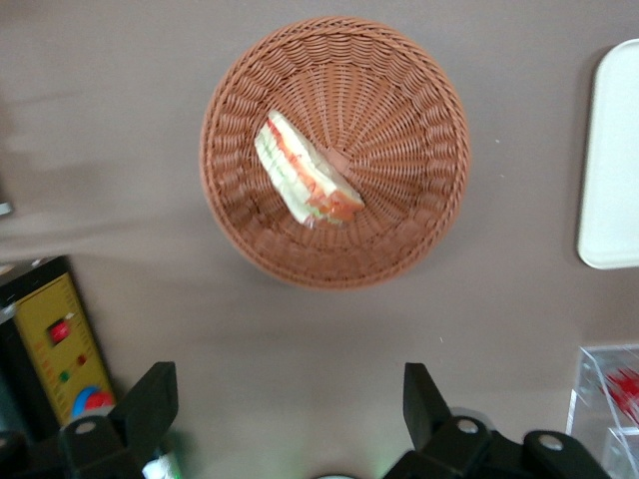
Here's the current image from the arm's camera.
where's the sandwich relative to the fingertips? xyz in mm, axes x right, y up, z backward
(-4, 122, -208)
